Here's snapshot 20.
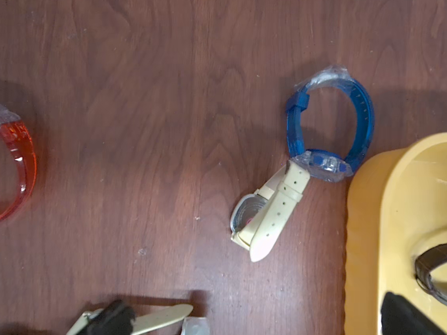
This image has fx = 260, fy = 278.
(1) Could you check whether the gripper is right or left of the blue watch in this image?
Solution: Left
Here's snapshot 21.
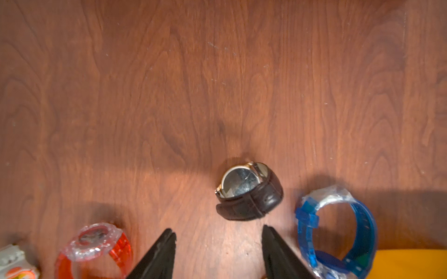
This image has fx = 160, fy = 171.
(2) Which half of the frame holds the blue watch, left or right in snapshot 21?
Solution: Right
